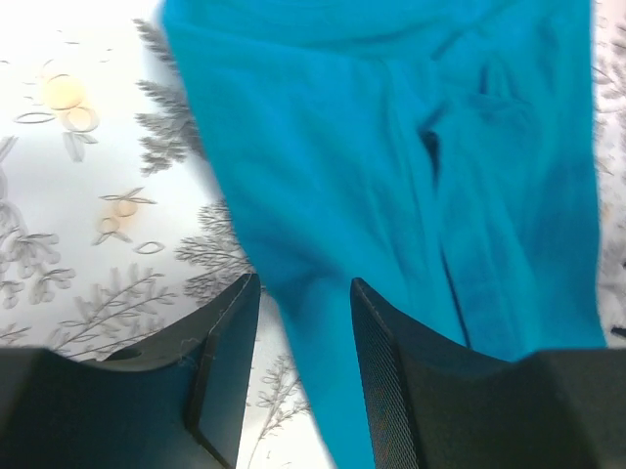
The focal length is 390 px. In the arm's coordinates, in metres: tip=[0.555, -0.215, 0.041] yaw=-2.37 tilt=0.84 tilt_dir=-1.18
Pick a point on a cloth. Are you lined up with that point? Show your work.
Cloth: pixel (398, 144)
Going straight down, the gripper lands at: (287, 275)
Error right in the image: about 0.050 m
Error up in the image: about 0.057 m
Image right, in the arm's axes = (cos(yaw), sin(yaw)) = (cos(-2.37), sin(-2.37)) = (-0.717, -0.697)
Image up, in the arm's axes = (-sin(yaw), cos(yaw)) = (0.697, -0.717)
Move = error right * image right + error up * image up = 0.050 * (-0.717, -0.697) + 0.057 * (0.697, -0.717) = (0.004, -0.076) m
New position = tip + move = (0.555, -0.215) + (0.004, -0.076) = (0.559, -0.291) m
Distance to move = sqrt(0.004^2 + (-0.076)^2) = 0.076 m
Lined up (within 0.02 m)? 0.076 >= 0.02, so no
